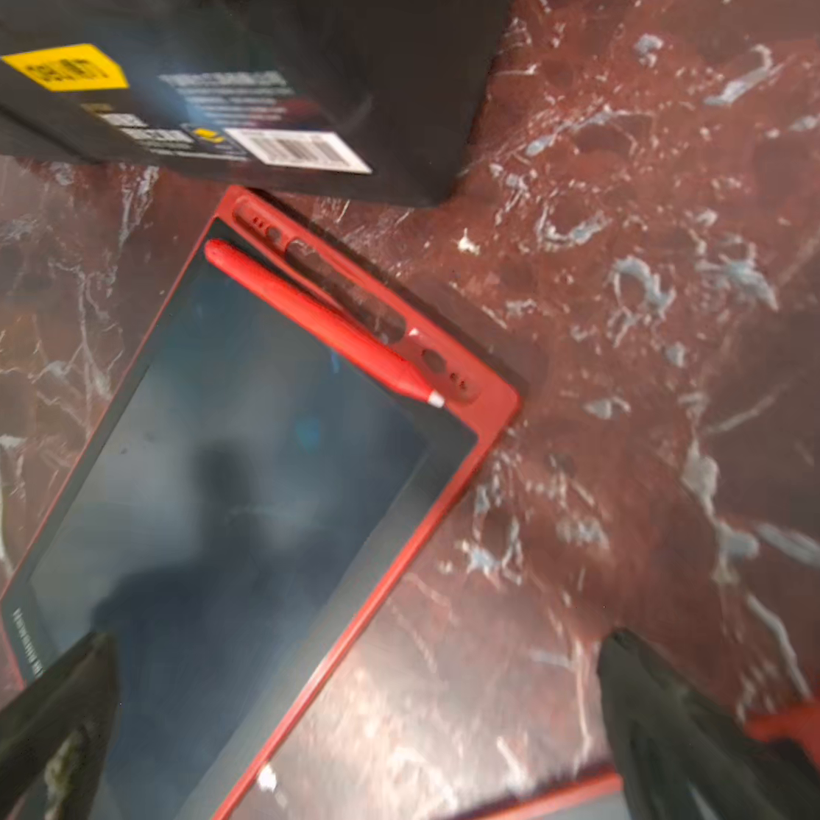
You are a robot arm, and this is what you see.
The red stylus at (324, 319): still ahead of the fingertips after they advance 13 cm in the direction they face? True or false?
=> false
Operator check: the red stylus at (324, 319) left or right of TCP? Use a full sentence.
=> For alignment with the red stylus at (324, 319), the direction of travel is left.
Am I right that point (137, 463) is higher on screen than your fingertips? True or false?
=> True.
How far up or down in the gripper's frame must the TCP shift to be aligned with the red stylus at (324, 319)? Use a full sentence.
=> The up/down move of the end effector in its own frame that lines it up with the red stylus at (324, 319) is 2.9 cm up.
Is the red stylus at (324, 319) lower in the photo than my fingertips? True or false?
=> False.
